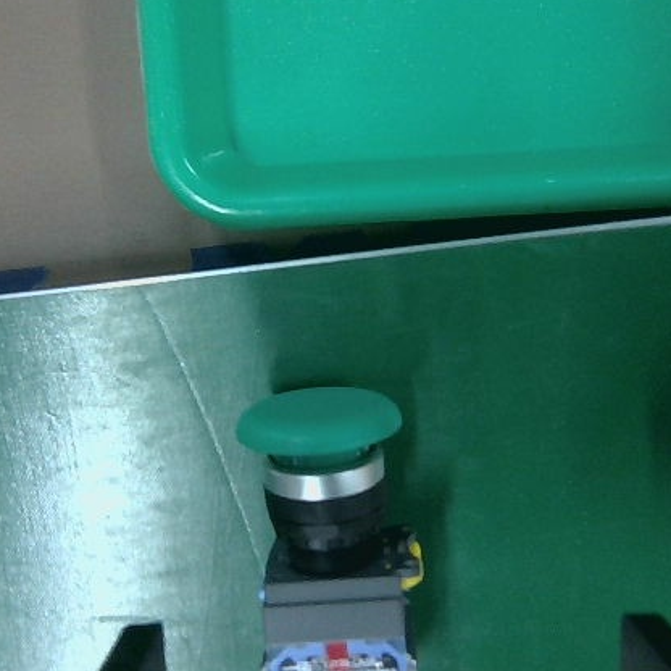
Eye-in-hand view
Prompt: Which direction, left or right, aligns the end effector with the green button?
Response: Left.

Prompt: vertical offset, wrist-cam image, gripper line to the green button
Response: 4.2cm up.

Prompt: Teleop check — nudging the hand 4cm forward, would it still be short of the green button?
Response: No.

